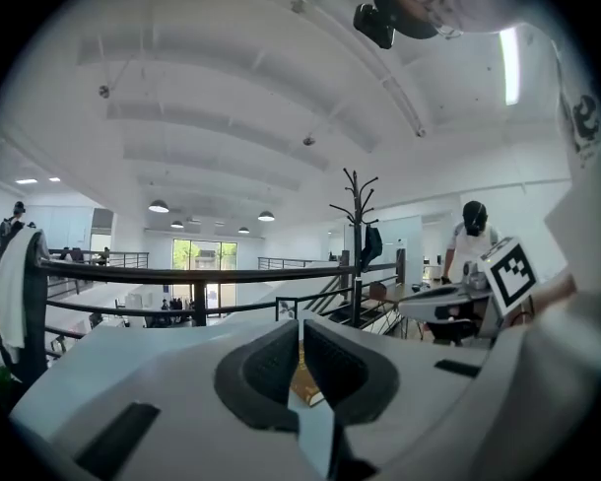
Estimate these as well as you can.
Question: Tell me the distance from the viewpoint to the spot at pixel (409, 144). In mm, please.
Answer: Close to 2439 mm.

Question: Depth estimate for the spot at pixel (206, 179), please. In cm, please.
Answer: Maybe 414.1 cm.

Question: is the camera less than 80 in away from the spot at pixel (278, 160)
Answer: nope

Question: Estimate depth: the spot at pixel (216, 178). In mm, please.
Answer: About 4176 mm from the camera.

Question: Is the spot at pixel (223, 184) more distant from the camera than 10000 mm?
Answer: nope

